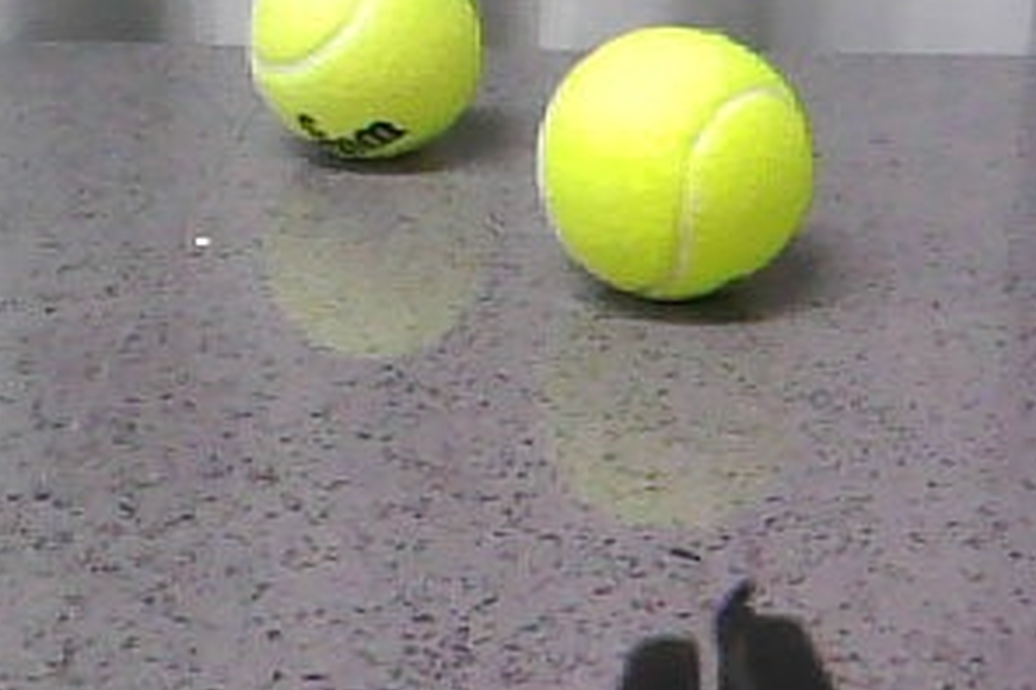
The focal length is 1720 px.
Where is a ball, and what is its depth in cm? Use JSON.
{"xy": [677, 162], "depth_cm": 39.9}
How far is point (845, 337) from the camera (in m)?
0.415
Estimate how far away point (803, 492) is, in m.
0.346
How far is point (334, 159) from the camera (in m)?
0.522
